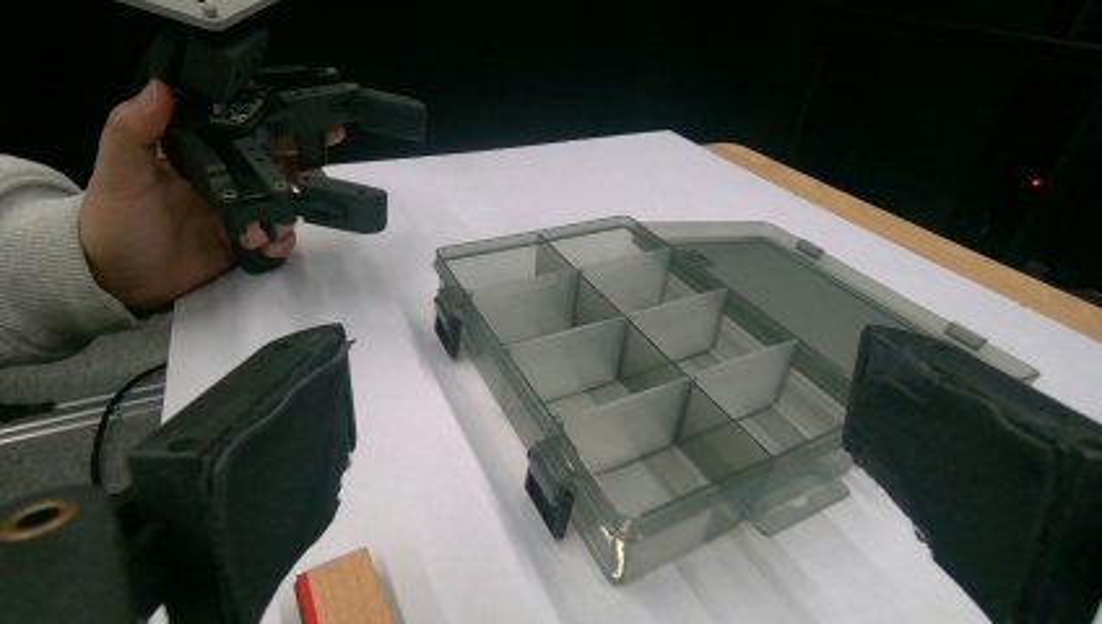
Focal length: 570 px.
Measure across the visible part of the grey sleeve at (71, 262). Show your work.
Real size: about 10.1 cm
Edges: (71, 183), (71, 352)
Apparent size = 352 - 183 = 169 px
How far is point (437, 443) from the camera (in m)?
0.254
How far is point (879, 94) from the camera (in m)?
1.383
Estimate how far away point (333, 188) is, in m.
0.265
